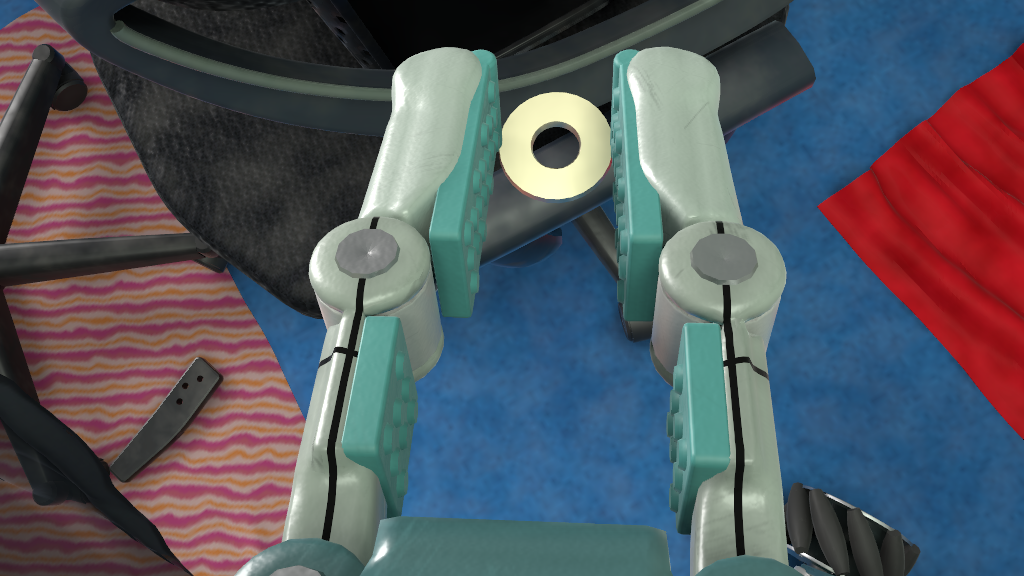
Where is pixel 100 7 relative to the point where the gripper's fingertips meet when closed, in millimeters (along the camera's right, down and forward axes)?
(-162, -89, 233)

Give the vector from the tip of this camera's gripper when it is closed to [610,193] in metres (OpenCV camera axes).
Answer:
(0.057, -0.042, 0.463)

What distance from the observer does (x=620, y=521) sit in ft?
3.479

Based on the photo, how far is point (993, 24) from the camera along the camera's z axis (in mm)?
1152

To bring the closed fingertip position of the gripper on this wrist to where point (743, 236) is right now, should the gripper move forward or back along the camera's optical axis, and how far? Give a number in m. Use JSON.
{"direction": "back", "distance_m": 0.023}

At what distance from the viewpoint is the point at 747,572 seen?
0.073m

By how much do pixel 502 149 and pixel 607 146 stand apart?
0.015 m

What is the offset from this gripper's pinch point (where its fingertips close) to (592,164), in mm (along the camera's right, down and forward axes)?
(6, 0, 10)

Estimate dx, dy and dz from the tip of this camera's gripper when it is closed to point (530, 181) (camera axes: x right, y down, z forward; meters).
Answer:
(-0.003, 0.003, 0.010)

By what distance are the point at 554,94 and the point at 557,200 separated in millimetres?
16

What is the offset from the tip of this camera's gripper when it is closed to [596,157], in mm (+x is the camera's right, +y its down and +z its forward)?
(7, -1, 11)

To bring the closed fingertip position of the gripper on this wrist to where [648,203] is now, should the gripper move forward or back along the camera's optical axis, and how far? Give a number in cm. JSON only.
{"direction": "back", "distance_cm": 1.8}

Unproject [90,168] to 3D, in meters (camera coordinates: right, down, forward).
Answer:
(-0.549, -0.156, 1.201)

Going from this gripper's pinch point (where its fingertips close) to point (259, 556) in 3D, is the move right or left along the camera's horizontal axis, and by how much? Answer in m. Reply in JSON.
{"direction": "left", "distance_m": 0.026}

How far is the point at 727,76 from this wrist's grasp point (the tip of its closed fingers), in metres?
0.501

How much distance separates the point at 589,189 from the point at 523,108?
15 millimetres

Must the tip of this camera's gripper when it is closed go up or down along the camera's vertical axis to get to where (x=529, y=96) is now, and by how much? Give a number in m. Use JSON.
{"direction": "up", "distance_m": 0.087}

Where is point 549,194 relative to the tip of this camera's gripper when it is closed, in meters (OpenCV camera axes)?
(0.000, 0.005, 0.010)

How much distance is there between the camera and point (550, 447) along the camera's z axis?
108.4 cm

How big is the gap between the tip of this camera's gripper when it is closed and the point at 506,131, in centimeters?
1.4
